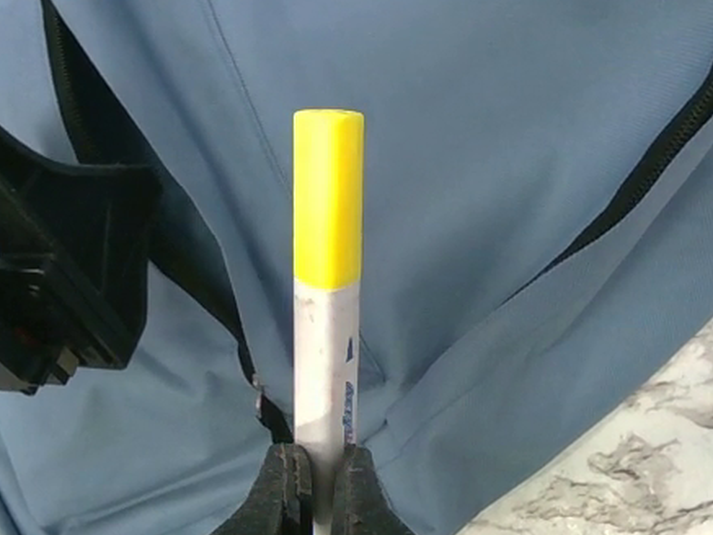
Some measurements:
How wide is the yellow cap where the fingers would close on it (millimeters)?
12

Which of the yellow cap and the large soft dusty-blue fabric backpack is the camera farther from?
large soft dusty-blue fabric backpack

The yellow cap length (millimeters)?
30

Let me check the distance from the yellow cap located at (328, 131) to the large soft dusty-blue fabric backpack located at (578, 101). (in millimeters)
161

